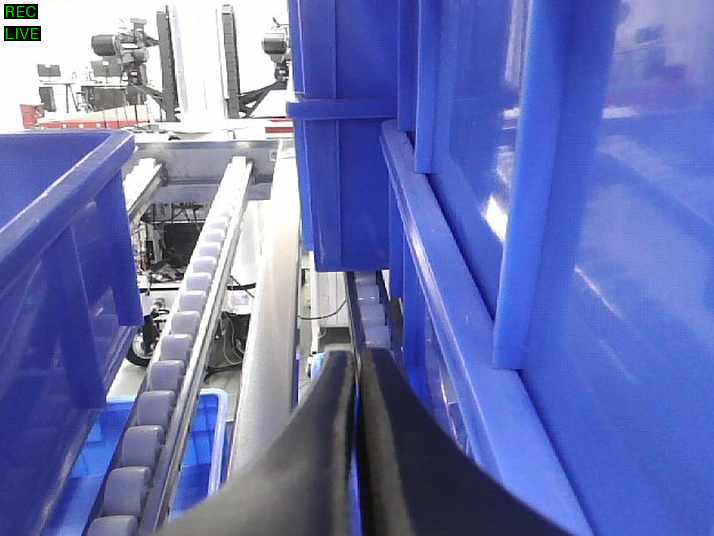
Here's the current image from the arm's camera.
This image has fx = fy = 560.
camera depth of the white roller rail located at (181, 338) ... 49.7cm
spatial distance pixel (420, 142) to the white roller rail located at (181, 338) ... 28.0cm
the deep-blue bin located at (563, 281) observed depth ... 18.9cm
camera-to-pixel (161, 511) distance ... 35.4cm
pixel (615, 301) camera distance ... 17.1cm
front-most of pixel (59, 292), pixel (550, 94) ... pixel (550, 94)
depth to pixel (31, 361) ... 30.1cm
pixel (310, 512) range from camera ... 6.5cm
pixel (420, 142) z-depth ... 34.9cm
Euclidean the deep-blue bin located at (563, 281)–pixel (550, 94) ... 6.1cm
